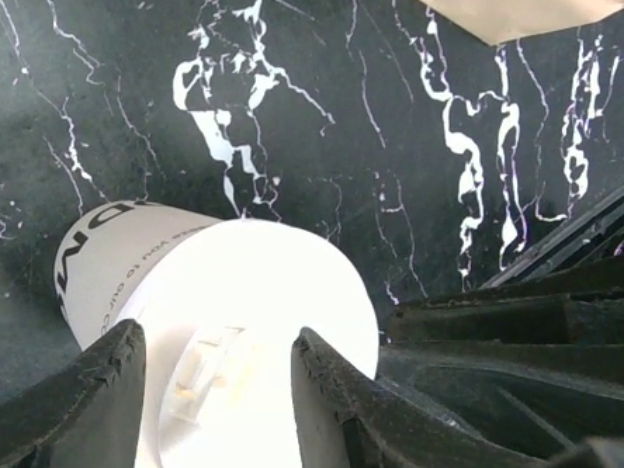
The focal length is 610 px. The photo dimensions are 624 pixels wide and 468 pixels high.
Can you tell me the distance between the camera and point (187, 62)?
25.8 cm

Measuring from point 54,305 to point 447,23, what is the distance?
0.832 feet

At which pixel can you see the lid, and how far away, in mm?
[245,382], 165 mm

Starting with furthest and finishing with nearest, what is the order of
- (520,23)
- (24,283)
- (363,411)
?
1. (520,23)
2. (24,283)
3. (363,411)

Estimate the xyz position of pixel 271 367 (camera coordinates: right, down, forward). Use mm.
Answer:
(-12, 38, 170)

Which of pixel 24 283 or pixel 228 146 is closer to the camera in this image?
pixel 24 283

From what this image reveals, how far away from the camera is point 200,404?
6.12 inches

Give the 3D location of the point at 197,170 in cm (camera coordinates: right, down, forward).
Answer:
(-5.2, -2.9, 27.3)

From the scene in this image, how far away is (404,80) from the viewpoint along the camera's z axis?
0.338m

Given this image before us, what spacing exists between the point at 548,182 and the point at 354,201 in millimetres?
175

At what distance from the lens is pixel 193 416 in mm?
154

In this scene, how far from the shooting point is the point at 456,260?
0.404m

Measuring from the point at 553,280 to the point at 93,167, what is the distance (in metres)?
0.174

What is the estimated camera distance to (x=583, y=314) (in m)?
0.179

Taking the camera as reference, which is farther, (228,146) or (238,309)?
(228,146)

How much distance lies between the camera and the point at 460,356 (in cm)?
17.8

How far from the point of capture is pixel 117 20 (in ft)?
0.773

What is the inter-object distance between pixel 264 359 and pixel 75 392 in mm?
83
